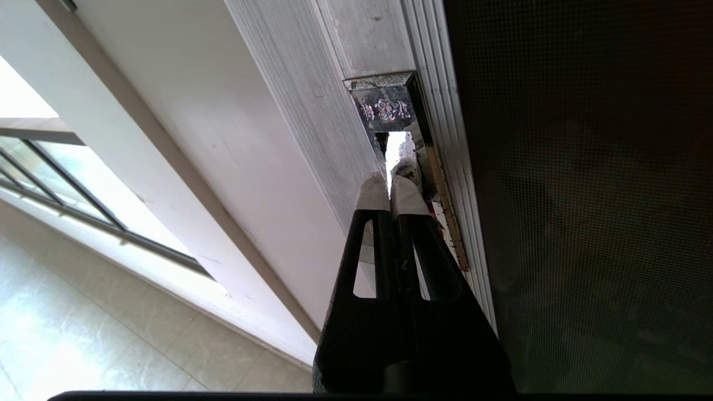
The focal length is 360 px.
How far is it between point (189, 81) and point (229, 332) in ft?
5.695

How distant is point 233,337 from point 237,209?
1.384 meters

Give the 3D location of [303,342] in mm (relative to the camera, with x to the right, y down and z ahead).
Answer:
(-192, 505, 1287)

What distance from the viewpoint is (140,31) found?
20.05 inches

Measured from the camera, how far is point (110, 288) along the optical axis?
263.8cm

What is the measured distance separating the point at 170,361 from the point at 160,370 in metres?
0.065

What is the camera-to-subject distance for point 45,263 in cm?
324.0

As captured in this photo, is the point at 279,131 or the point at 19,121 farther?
the point at 19,121

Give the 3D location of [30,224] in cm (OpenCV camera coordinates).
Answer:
(-352.7, 26.1, 388.8)

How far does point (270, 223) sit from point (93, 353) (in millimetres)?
2222

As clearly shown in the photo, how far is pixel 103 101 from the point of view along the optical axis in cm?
67.9

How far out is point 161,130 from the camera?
705 mm

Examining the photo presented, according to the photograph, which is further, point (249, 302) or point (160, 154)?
point (249, 302)

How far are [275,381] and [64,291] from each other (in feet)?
7.337

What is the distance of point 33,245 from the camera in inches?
140.66

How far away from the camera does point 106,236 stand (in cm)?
218.5

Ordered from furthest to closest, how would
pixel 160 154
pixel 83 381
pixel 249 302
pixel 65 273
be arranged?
1. pixel 65 273
2. pixel 83 381
3. pixel 249 302
4. pixel 160 154

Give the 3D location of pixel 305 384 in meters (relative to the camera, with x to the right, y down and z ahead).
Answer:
(-0.223, 0.787, 1.541)

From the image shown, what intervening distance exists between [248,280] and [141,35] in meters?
0.728

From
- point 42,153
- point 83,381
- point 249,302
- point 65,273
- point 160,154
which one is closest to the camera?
point 160,154

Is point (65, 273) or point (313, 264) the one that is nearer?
point (313, 264)

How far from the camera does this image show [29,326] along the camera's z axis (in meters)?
2.642

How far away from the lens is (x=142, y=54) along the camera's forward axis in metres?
0.548
